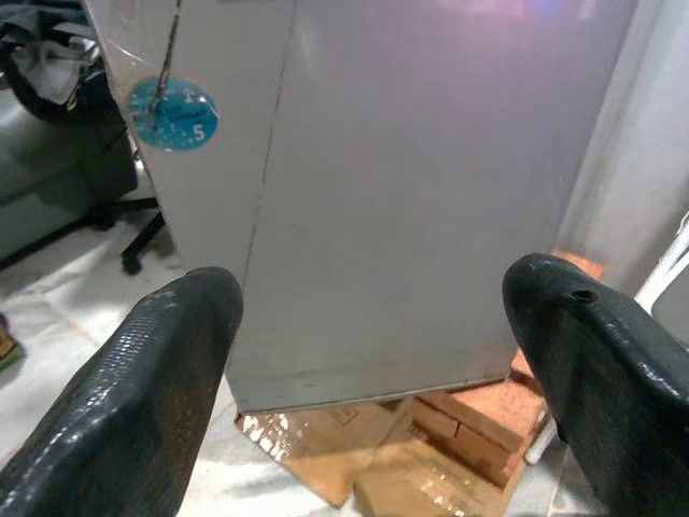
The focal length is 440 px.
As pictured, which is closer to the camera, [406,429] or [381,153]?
[381,153]

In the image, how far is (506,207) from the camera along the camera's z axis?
1.648ft

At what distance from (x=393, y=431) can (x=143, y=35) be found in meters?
0.801

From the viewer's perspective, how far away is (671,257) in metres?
0.681

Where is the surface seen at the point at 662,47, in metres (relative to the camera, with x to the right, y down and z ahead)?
(0.537, -0.356, 0.743)

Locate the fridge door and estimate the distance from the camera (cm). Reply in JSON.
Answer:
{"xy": [409, 162], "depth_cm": 44.1}

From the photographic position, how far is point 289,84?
1.203 feet

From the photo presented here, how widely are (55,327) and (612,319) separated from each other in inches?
53.53

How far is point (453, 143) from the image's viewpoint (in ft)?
1.437

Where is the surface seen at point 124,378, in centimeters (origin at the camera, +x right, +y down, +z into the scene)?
(-3.0, 1.6, 5.9)

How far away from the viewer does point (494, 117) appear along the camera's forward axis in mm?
430

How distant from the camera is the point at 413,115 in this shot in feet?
1.348

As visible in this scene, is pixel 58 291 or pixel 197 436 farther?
pixel 58 291

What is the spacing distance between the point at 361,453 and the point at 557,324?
86.1 cm

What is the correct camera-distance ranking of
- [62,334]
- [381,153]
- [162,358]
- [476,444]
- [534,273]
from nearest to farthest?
[162,358] < [534,273] < [381,153] < [476,444] < [62,334]

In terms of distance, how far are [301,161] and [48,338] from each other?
105.1 centimetres

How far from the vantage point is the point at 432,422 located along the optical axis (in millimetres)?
819

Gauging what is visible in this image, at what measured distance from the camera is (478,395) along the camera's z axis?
732 millimetres
